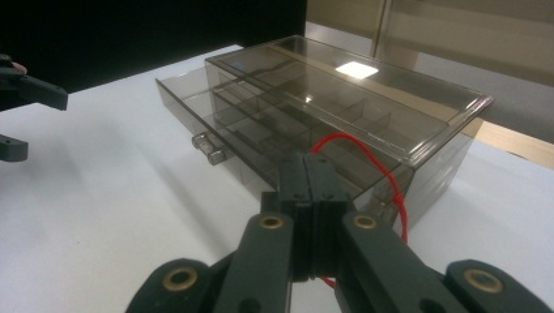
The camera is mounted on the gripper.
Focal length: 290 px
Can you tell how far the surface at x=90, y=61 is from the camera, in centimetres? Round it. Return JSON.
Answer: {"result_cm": 77}
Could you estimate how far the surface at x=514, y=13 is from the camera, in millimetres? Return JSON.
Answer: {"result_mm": 1112}
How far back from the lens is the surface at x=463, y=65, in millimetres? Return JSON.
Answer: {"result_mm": 1318}
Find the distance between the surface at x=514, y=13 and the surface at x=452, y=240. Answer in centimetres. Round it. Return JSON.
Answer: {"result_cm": 133}
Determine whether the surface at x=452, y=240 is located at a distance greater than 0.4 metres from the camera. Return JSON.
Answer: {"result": false}
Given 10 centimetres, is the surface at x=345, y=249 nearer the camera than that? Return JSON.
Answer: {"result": true}
